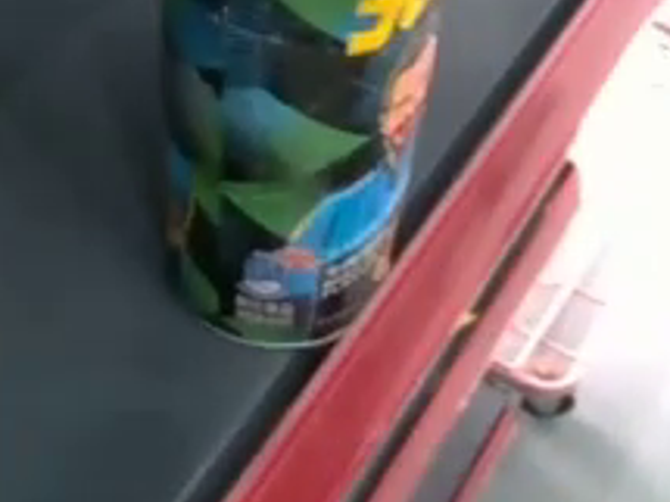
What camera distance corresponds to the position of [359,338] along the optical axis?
304 mm

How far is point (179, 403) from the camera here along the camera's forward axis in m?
0.282

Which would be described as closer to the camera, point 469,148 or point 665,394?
point 469,148

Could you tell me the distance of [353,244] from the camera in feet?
0.884

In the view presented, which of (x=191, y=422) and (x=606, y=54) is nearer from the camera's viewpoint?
(x=191, y=422)

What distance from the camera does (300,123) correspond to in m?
0.227

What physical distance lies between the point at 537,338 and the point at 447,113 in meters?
1.006

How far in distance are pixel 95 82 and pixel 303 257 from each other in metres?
0.129

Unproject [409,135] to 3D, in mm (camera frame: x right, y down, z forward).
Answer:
(18, -28, 259)

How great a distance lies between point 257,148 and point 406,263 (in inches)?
3.70

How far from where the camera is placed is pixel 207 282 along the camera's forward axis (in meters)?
0.283

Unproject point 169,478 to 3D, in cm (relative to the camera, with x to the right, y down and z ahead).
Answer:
(-4.4, 6.1, 26.8)

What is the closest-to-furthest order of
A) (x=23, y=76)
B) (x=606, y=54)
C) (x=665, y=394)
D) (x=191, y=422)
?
(x=191, y=422)
(x=23, y=76)
(x=606, y=54)
(x=665, y=394)

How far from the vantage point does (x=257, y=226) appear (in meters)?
0.257

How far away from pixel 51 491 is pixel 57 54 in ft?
0.535

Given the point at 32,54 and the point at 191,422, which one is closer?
the point at 191,422

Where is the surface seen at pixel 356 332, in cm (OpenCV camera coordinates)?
(0.6, 2.4, 30.0)

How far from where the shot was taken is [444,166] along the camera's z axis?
0.345 meters

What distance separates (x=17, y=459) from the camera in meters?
0.269

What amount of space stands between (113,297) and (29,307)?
0.025 m

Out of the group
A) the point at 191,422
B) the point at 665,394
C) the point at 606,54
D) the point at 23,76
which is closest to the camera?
the point at 191,422

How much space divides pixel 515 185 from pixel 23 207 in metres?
0.170

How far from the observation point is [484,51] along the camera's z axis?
377 mm
